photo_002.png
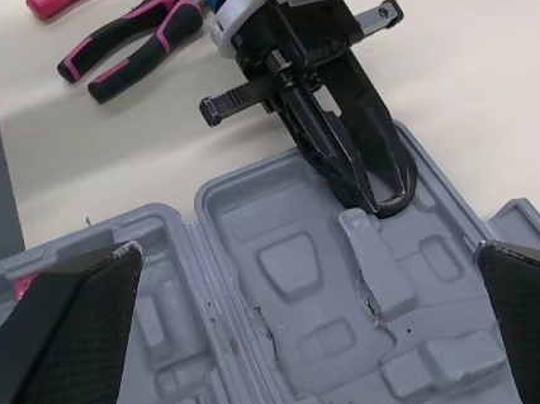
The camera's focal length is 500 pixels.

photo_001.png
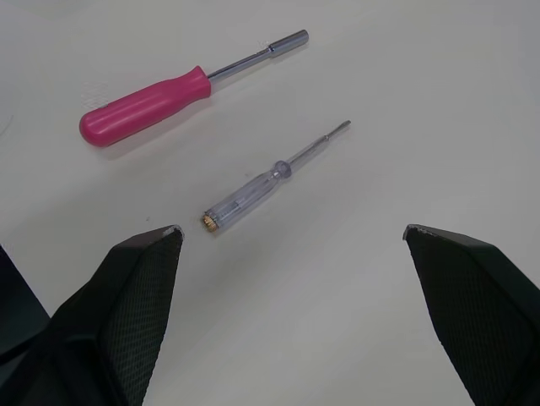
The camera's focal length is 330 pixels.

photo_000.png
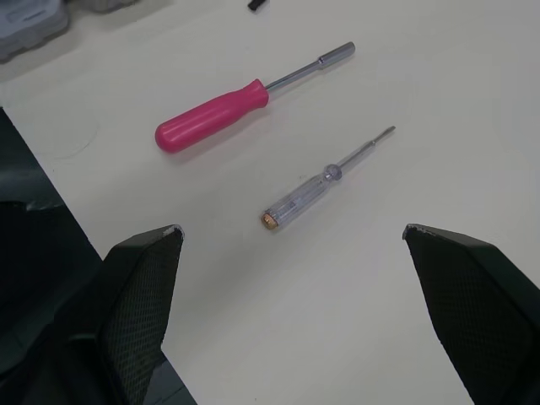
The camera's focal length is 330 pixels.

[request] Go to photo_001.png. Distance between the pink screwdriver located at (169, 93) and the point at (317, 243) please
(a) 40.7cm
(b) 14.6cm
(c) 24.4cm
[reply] b
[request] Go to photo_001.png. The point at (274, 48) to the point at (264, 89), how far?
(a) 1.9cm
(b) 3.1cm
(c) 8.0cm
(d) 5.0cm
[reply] b
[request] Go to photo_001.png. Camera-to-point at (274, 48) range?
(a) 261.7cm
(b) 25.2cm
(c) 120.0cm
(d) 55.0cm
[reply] b
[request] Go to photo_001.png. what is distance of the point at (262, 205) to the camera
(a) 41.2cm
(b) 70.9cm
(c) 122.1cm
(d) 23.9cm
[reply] d
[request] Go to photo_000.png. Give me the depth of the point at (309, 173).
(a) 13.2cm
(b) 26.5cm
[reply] b
